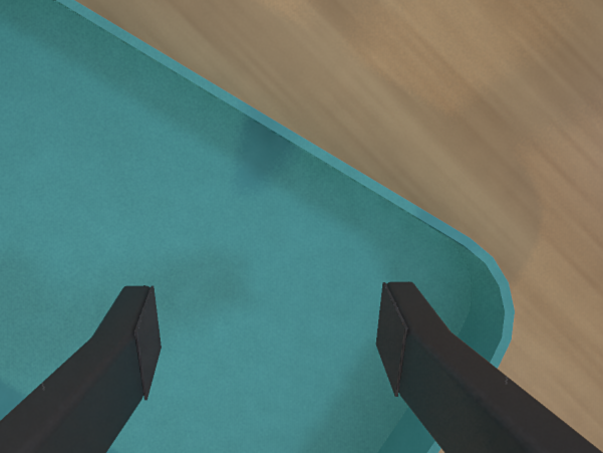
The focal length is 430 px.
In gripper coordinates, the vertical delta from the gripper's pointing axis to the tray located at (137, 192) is 15 mm up.
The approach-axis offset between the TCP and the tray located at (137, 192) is 45 mm.
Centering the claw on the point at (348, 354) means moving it 29 mm to the right and 36 mm down.
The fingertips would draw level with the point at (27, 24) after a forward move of 64 mm.
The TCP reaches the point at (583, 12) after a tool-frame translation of 101 mm to the right, 72 mm up and 57 mm forward.
